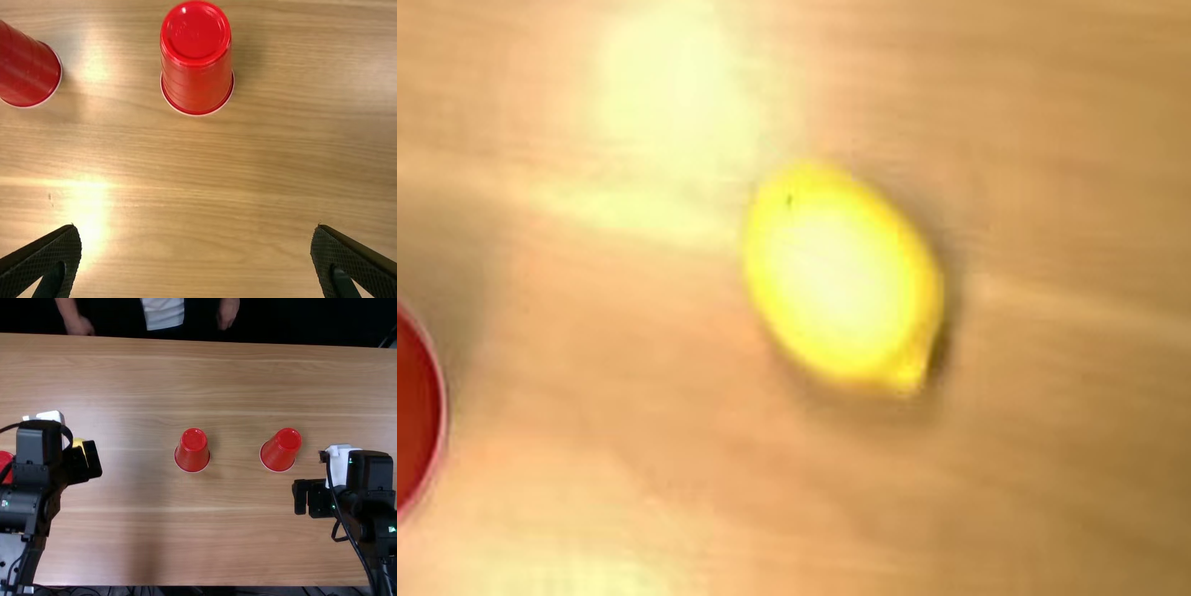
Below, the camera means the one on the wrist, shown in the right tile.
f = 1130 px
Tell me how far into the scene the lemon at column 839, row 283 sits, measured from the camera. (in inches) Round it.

12 inches.

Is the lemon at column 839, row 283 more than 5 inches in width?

No.

